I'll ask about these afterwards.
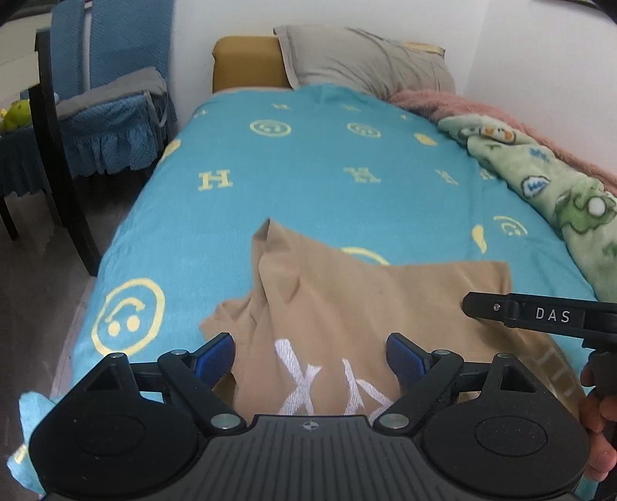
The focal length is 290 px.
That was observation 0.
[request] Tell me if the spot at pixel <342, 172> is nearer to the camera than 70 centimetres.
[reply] yes
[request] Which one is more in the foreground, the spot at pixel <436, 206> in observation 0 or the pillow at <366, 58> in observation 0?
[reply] the spot at pixel <436, 206> in observation 0
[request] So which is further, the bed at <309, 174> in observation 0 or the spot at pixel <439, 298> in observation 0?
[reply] the bed at <309, 174> in observation 0
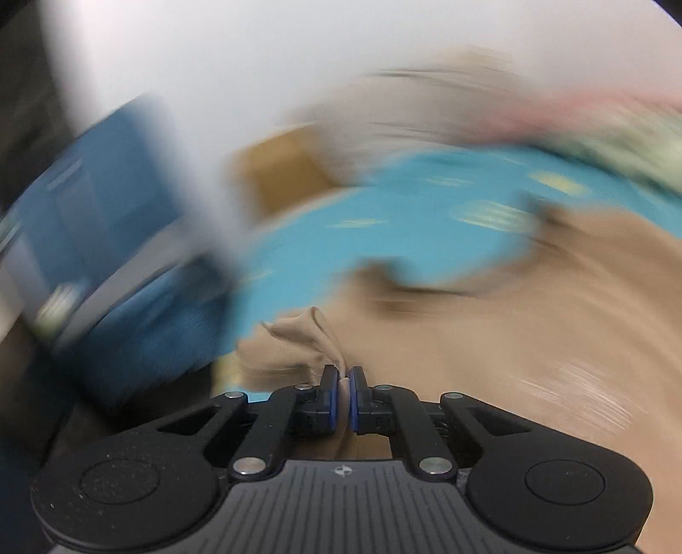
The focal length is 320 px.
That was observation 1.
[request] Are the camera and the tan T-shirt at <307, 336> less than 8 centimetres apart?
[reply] no
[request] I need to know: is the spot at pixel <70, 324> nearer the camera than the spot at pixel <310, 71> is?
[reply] yes
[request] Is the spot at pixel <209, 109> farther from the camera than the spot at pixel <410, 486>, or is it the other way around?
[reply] the spot at pixel <209, 109>
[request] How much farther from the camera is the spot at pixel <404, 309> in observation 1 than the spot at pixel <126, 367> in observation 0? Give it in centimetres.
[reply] 18.9 centimetres
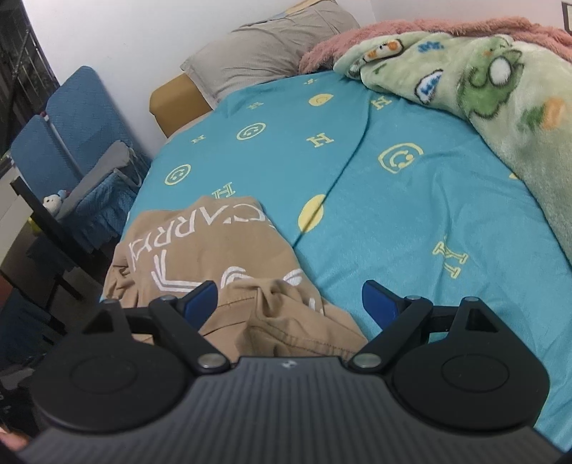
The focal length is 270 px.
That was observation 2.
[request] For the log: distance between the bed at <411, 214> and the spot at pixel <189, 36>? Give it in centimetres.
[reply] 113.2 centimetres
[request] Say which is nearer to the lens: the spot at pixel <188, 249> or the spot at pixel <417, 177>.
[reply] the spot at pixel <188, 249>
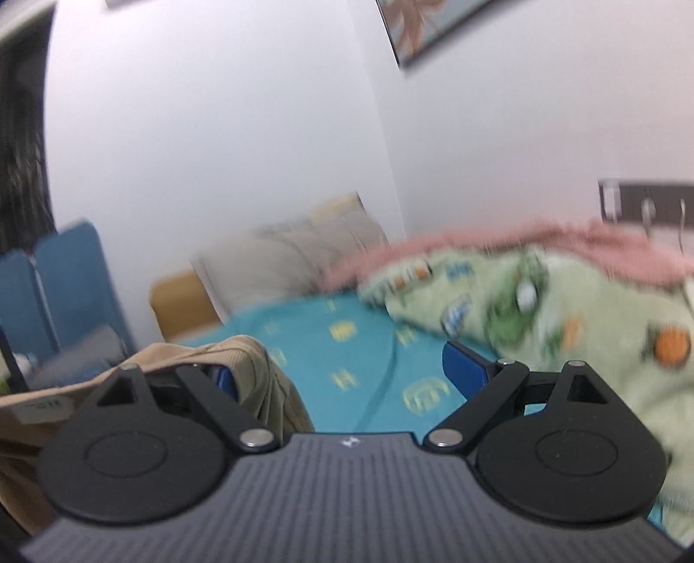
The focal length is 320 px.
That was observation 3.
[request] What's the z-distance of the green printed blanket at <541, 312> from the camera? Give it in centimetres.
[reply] 39.5 centimetres
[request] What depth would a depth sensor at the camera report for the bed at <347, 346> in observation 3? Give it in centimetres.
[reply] 70.6 centimetres
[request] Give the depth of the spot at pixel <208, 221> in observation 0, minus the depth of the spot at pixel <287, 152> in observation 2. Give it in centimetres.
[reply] -19.2 centimetres
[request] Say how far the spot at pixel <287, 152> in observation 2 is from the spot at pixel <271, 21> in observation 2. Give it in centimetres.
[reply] 72.4 centimetres
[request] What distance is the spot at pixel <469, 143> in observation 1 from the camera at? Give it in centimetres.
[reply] 67.5 centimetres
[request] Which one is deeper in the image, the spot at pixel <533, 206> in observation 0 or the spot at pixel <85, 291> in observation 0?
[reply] the spot at pixel <85, 291> in observation 0
